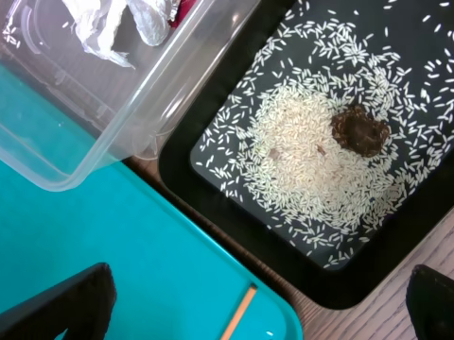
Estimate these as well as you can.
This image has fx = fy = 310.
Question: How far forward until the jaws are level with the teal tray at 38,234? Answer in a sentence.
Answer: Along where the gripper points, the separation between its tips and the teal tray at 38,234 is 17 cm.

Question: how to center the jaws on the black tray at 339,288? left or right, up or down, how much
Answer in a sentence.
Answer: To center the black tray at 339,288 on the tool axis, the gripper moves 7 cm right and 13 cm down.

Question: Looking at the image, does the teal tray at 38,234 sit to the right of the end effector?
Answer: no

Question: Distance from the jaw tips to the black tray at 339,288 along the approach axis? Answer in a sentence.
Answer: Looking down the gripper's axis, the fingertips are behind the black tray at 339,288 by 12 cm.

